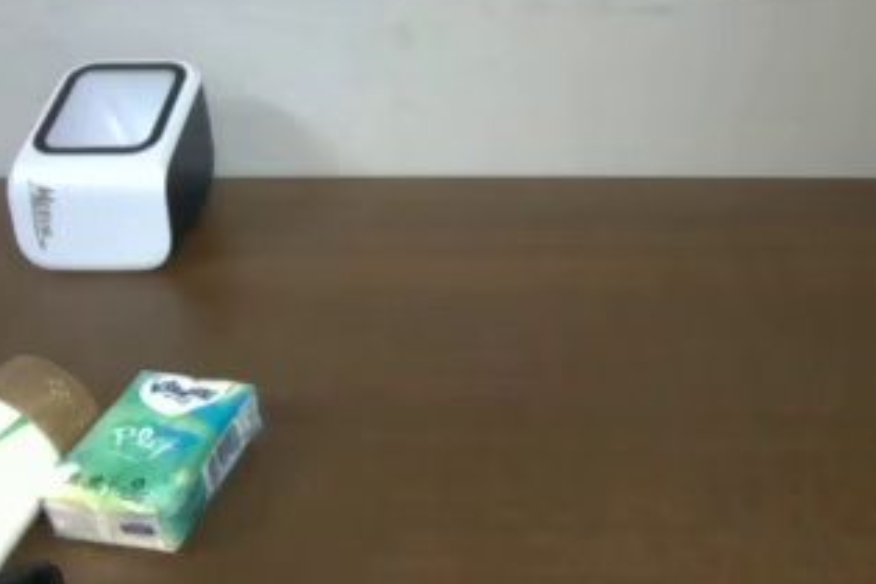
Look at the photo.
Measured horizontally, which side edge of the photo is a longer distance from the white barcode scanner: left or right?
right
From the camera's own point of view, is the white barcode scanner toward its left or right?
left
